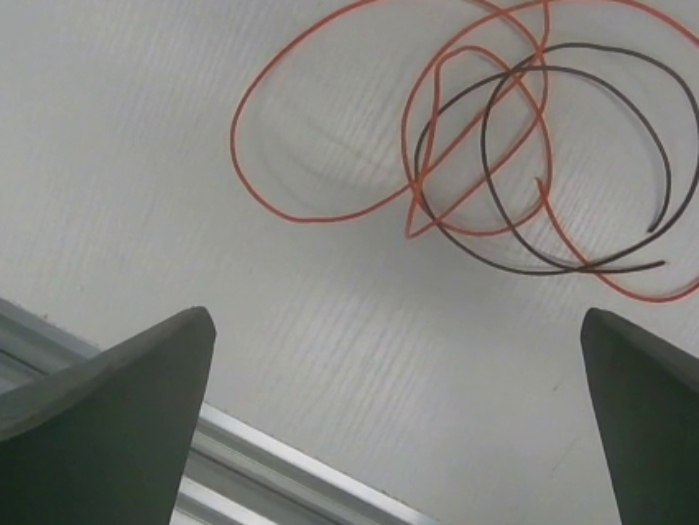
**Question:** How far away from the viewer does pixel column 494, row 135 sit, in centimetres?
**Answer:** 28.2

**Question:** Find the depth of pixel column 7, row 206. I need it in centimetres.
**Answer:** 32.1

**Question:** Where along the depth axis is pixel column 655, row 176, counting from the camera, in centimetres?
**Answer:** 27.4

